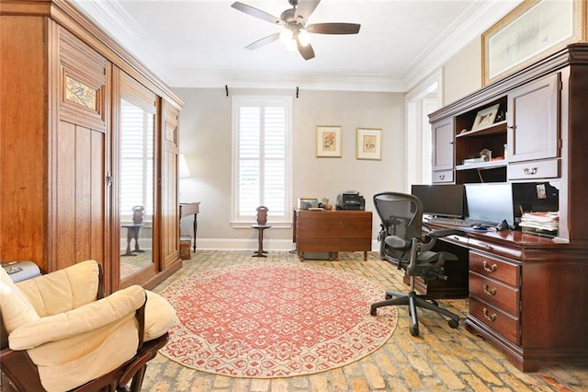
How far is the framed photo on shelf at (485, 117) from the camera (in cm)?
252.0
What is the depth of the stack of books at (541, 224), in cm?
178.5
